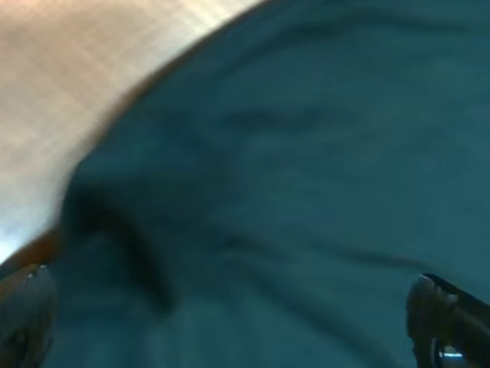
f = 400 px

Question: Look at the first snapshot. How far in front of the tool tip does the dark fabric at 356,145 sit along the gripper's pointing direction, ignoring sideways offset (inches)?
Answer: 5.0 inches

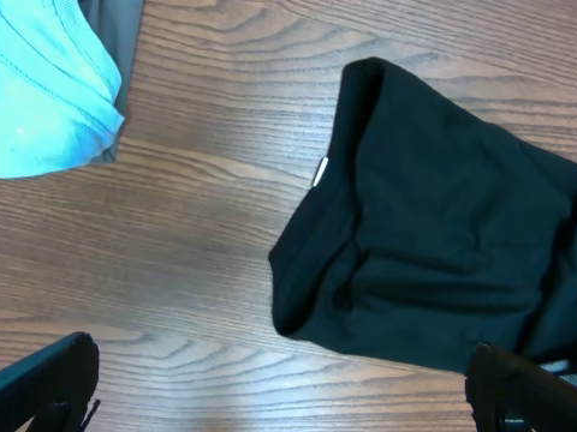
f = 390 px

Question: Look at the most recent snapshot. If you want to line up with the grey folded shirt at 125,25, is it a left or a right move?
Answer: left

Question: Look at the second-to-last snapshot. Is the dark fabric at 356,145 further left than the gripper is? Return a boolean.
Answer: false

